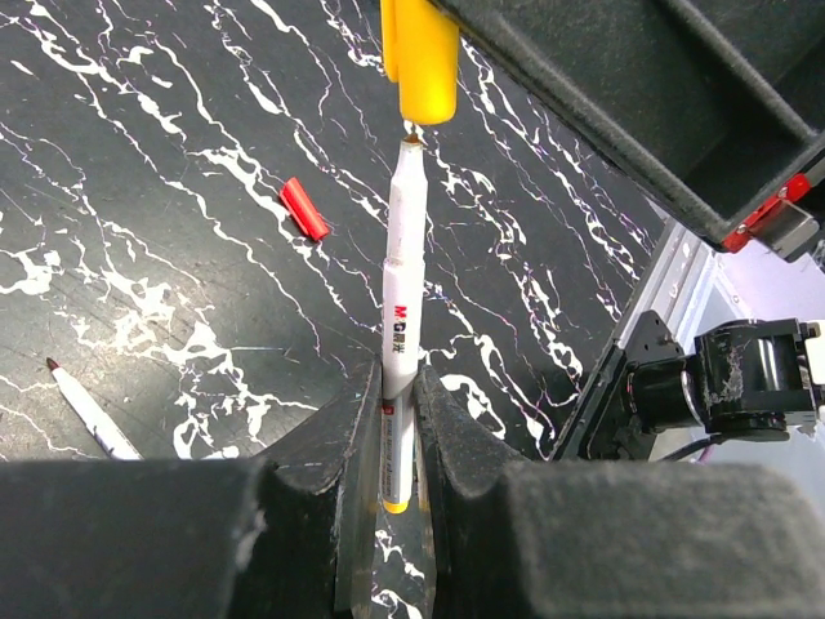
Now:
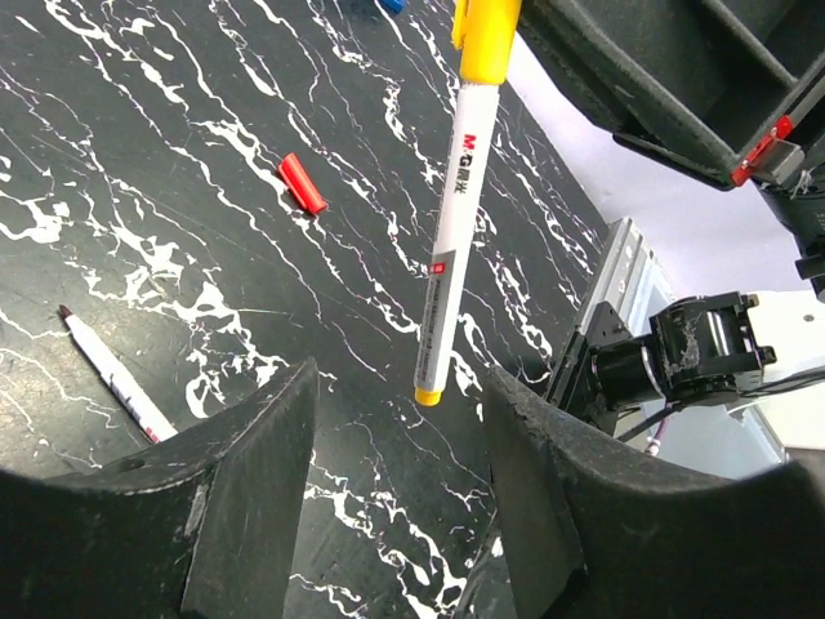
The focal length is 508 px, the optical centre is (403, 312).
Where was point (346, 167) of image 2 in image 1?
[355, 184]
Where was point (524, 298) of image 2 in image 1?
[553, 313]
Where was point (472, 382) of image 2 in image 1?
[485, 409]
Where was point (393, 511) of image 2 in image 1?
[388, 549]
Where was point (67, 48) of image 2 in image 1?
[62, 88]
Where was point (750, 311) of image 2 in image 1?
[809, 343]
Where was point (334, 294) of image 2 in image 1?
[335, 325]
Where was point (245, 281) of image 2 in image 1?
[239, 318]
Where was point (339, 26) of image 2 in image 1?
[357, 26]
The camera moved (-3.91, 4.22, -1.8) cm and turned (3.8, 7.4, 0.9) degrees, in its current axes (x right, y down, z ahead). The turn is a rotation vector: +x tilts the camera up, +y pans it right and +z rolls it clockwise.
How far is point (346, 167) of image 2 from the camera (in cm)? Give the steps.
In image 1: (355, 184)
Lens distortion: small
With the camera's turn undone = (355, 184) rotated by (-3.8, -7.4, -0.9) degrees = (287, 218)
Parallax in x = 287 − 346 = -59 px
Pixels from centre = 287 − 403 = -116 px
Depth = (focal length × move right − pixels from centre × move ahead) / parallax = (508 × (-3.91) − (-116) × (-1.8)) / (-59) = (-1986.28 − 208.8) / (-59) = -2195.08 / (-59) = 37.2 cm
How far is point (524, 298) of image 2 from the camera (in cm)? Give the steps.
In image 1: (553, 313)
Lens distortion: small
With the camera's turn undone = (553, 313) rotated by (-3.8, -7.4, -0.9) degrees = (484, 344)
Parallax in y = 344 − 298 = 46 px
Pixels from centre = 344 − 312 = 32 px
Depth = (focal length × move down − pixels from centre × move ahead) / parallax = (508 × 4.22 − 32 × (-1.8)) / 46 = (2143.76 − (-57.6)) / 46 = 2201.36 / 46 = 47.9 cm
